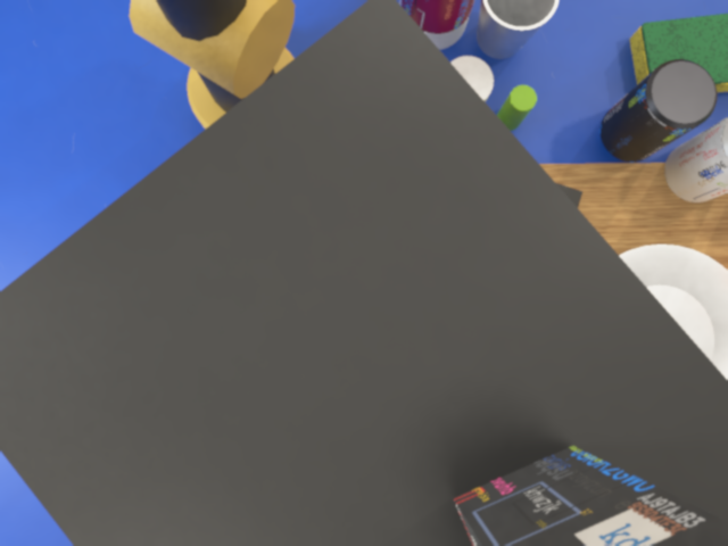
1. Okay, the cup @ [513, 13] versus the can @ [659, 110]: which one's closer to the camera?
The can.
2. Is the cylinder @ [518, 106] at less than 33 inches from the camera? Reply YES or NO.
YES.
3. Tell which is farther away: the surface at [680, 165] or the surface at [204, 34].
The surface at [680, 165].
4. Which object lies further away from the lens, the surface at [658, 97] or the surface at [418, 164]?
The surface at [658, 97].
5. Give me the depth of the surface at [226, 206]. No need to be exact.
Approximately 12 inches.
6. Estimate how far from the lens the surface at [145, 247] is. No need to be exact.
Approximately 12 inches.
7. What depth would a depth sensor at the camera report for the surface at [607, 130]? No need to be exact.
Approximately 28 inches.
